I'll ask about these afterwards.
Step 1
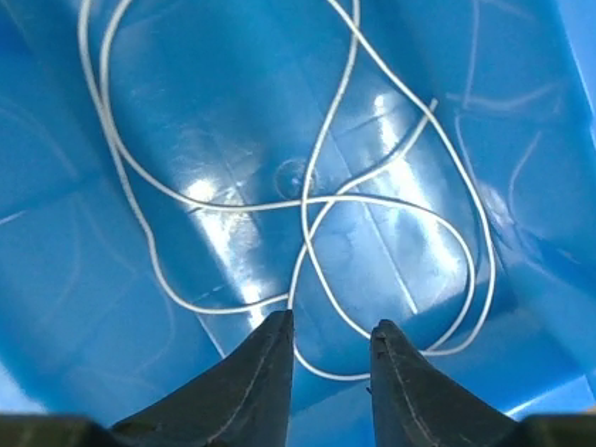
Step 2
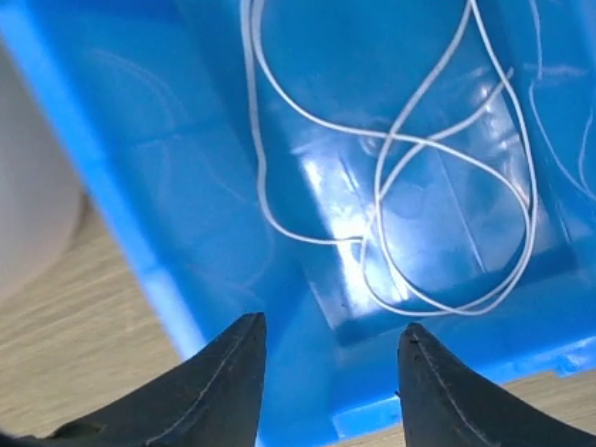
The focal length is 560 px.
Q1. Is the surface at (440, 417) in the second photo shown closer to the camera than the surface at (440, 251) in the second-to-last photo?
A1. yes

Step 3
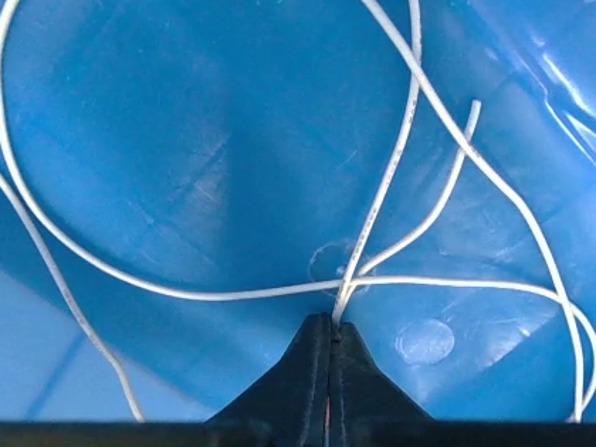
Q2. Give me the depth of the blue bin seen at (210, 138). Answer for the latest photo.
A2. approx. 13.0 centimeters

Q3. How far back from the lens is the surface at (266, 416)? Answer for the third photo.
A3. approx. 8.0 centimeters

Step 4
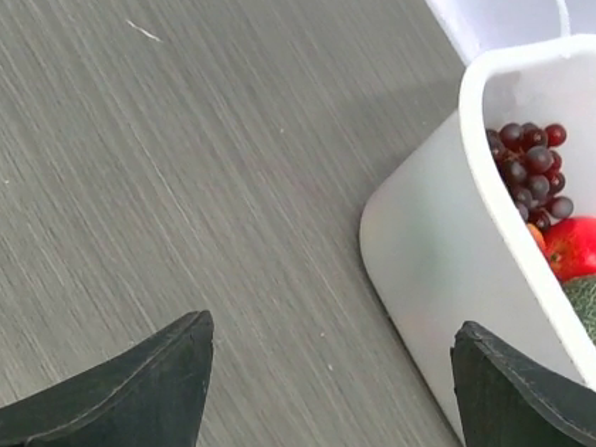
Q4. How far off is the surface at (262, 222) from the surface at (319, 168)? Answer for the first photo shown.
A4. approx. 3.1 centimeters

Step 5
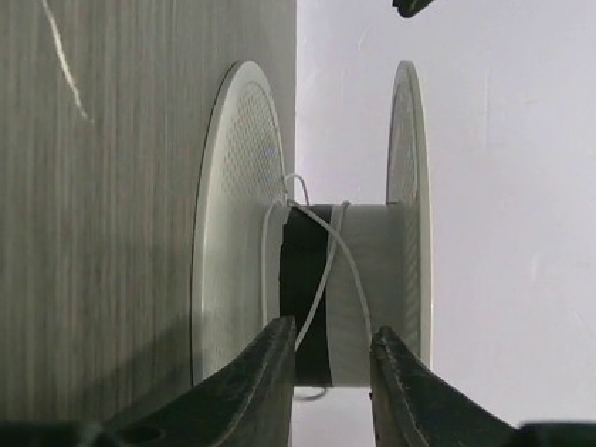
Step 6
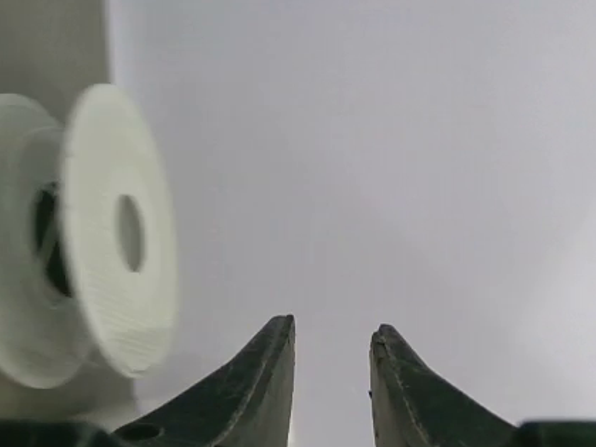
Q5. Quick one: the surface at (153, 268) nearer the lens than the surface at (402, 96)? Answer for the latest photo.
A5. yes

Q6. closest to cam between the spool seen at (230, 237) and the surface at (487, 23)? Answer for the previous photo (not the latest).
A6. the spool seen at (230, 237)

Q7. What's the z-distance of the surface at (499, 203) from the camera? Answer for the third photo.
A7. approx. 13.2 centimeters

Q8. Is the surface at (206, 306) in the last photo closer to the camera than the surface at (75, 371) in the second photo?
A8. no

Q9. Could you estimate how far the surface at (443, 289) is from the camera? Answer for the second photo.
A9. approx. 27.0 centimeters

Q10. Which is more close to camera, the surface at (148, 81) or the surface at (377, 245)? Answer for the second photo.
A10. the surface at (148, 81)

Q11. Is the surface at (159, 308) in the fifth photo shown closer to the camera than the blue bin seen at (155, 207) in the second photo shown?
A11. yes

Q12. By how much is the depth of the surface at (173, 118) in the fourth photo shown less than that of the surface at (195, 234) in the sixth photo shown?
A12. 21.9 centimeters

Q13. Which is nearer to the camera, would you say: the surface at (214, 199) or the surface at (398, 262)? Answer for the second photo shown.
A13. the surface at (214, 199)

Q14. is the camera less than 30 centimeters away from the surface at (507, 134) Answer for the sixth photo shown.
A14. no

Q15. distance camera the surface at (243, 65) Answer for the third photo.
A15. approx. 12.3 centimeters

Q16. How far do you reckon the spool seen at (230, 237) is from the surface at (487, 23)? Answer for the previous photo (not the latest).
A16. approx. 35.3 centimeters

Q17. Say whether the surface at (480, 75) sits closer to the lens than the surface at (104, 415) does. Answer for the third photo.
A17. yes

